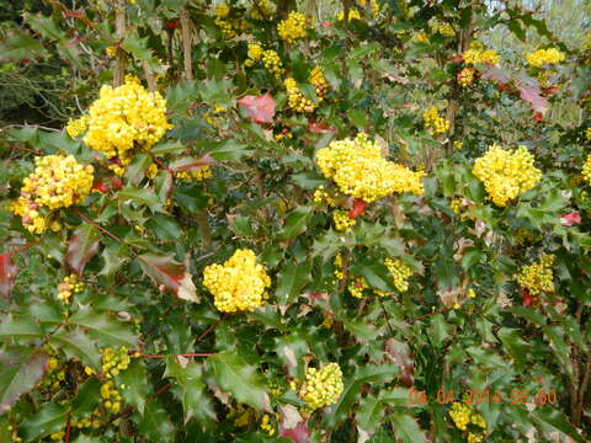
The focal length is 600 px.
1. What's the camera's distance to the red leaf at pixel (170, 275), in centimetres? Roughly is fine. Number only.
49
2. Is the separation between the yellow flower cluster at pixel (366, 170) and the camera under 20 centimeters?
no
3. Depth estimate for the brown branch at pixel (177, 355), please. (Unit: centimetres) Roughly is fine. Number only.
51
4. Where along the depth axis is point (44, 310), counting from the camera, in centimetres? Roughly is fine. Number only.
48
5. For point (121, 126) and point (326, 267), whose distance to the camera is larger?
point (326, 267)
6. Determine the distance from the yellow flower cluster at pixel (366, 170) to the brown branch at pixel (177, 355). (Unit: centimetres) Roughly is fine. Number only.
22
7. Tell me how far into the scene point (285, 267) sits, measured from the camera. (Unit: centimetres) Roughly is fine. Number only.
57
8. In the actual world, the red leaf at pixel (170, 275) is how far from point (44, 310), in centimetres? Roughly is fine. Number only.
10
